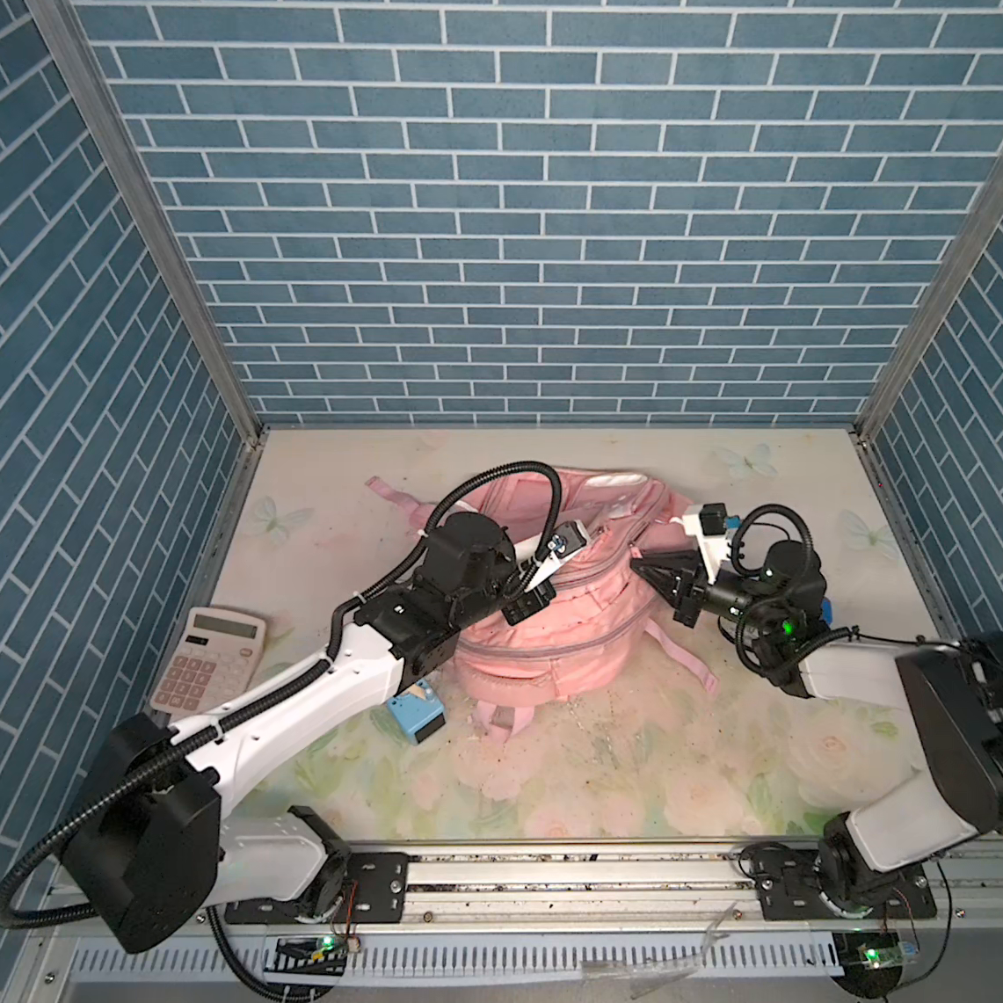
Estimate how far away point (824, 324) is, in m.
1.098
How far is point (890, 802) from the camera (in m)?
0.593
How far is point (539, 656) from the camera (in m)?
0.780
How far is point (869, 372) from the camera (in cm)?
119.0
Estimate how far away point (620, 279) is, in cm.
101.7
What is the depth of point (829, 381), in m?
1.199
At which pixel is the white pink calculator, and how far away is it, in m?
(214, 656), 0.918 m
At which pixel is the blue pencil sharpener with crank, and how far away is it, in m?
(419, 711), 0.826 m
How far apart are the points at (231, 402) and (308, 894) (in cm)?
85.9
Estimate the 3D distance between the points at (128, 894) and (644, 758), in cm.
60.4
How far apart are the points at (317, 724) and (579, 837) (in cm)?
44.0
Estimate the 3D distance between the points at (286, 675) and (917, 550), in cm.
106.4
